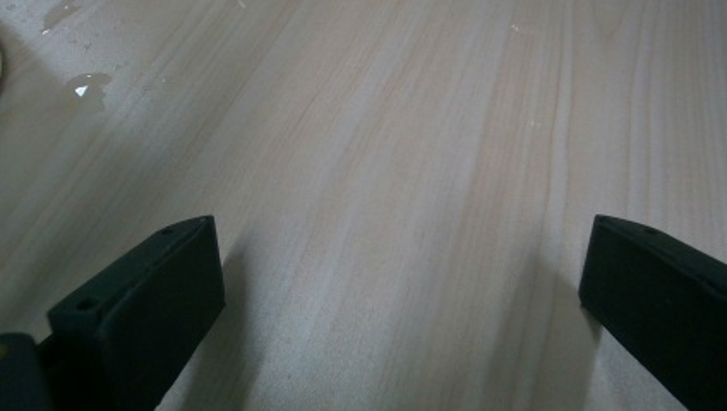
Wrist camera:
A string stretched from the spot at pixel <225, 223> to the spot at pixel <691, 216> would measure 0.13 m.
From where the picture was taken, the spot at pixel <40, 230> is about 0.10 m away.
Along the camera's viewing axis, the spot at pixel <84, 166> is 0.11 m out.
